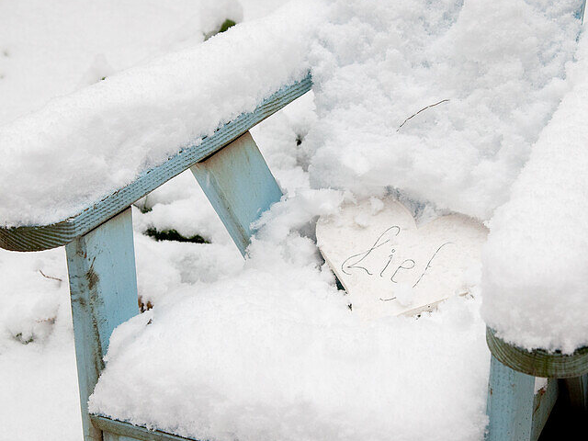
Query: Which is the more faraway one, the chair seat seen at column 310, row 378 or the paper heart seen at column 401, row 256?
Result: In this photo, of the chair seat seen at column 310, row 378 and the paper heart seen at column 401, row 256, the more distant one is the paper heart.
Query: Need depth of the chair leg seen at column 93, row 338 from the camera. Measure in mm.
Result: The chair leg seen at column 93, row 338 appears at a camera distance of 1429 millimeters.
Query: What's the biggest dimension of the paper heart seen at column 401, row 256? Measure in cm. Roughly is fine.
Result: Measured end to end, the paper heart seen at column 401, row 256 is approximately 22 centimeters.
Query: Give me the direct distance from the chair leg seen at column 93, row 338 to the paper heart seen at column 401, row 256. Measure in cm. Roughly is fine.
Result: Measured in 3D, the distance from the chair leg seen at column 93, row 338 to the paper heart seen at column 401, row 256 is 44 centimeters.
